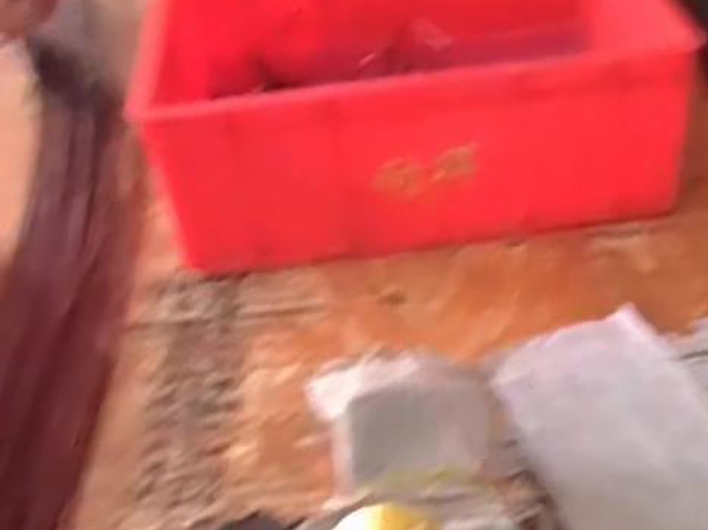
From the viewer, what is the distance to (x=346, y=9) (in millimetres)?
931

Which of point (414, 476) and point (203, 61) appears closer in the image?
point (414, 476)

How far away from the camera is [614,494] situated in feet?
1.86

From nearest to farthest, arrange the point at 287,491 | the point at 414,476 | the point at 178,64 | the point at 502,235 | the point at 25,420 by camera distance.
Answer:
the point at 414,476 → the point at 287,491 → the point at 25,420 → the point at 502,235 → the point at 178,64

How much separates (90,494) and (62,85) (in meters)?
0.56

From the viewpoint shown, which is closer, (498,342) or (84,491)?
(84,491)

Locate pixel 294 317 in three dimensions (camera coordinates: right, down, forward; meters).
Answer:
(-0.043, 0.038, 0.747)

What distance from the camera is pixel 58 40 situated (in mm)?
1130

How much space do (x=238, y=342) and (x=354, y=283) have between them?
0.10 metres

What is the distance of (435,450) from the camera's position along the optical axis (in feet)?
1.54

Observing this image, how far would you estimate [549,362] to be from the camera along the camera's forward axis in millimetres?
674

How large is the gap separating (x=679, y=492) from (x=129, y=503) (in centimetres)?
32.8

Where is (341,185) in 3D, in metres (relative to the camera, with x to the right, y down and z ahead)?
(-0.009, -0.059, 0.760)

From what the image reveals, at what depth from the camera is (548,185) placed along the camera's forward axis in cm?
75.4

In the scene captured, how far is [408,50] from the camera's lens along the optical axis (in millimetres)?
919

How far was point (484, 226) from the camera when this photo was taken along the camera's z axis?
77.8 cm

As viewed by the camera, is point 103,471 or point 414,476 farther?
point 103,471

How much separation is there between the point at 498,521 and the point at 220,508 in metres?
0.24

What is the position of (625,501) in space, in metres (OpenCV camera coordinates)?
(0.152, 0.133, 0.563)

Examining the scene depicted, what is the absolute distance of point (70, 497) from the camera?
2.078 ft

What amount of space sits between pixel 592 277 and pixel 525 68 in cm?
15.8

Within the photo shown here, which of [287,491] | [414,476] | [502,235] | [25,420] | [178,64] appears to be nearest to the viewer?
[414,476]

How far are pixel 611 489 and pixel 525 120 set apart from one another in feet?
0.93
